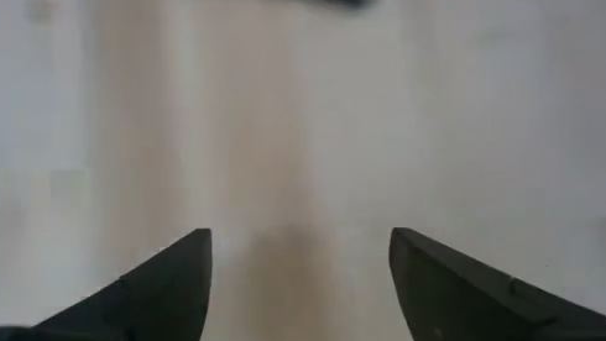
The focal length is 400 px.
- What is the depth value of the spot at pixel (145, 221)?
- 14.1 cm
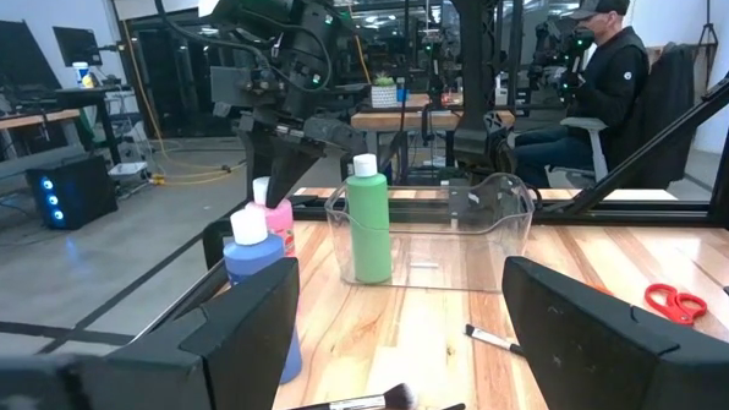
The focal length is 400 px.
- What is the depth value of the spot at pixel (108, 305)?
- 200.6 cm
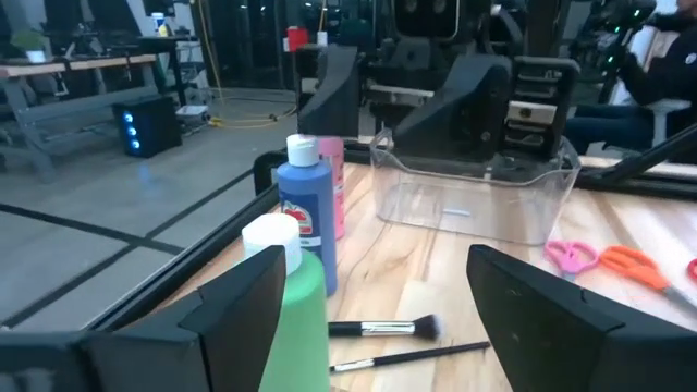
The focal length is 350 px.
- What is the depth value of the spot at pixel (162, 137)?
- 327.8 cm
